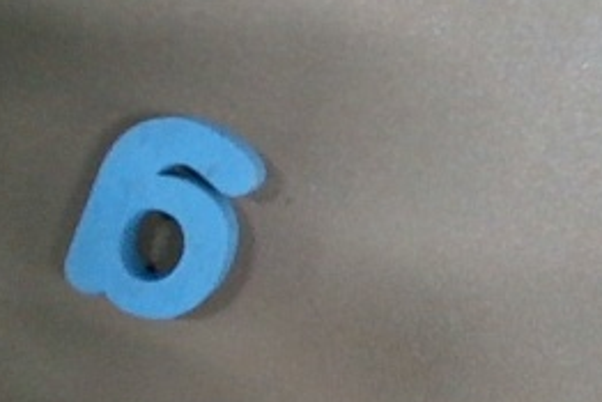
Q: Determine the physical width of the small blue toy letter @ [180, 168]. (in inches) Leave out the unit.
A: 0.9
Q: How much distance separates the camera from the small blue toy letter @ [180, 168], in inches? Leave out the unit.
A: 5.5
